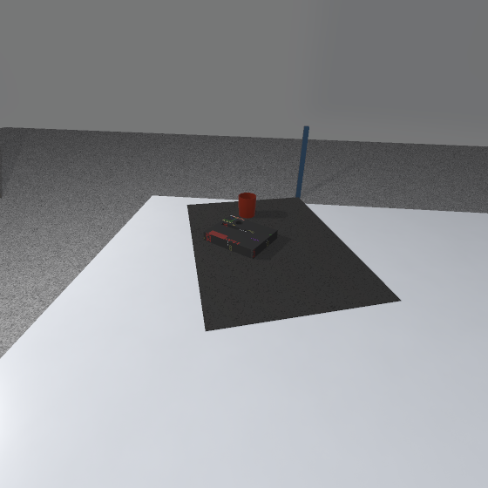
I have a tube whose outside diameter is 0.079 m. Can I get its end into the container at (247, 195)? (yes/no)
no
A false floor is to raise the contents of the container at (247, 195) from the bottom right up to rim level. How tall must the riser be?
0.041 m
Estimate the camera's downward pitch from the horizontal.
31°
